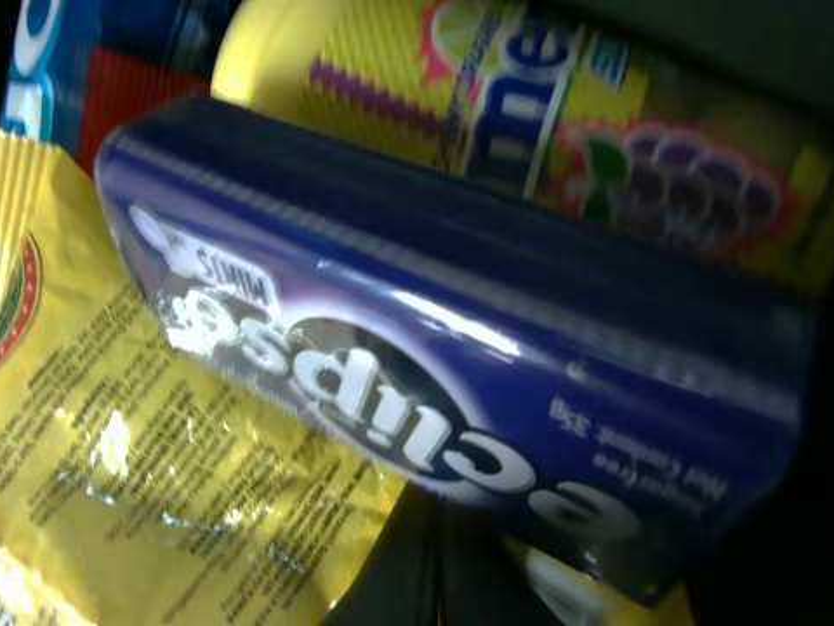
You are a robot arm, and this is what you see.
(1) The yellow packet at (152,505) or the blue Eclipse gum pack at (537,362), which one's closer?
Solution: The blue Eclipse gum pack is nearer.
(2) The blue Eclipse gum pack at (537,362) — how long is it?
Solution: I'd put the blue Eclipse gum pack at (537,362) at 7.8 centimetres.
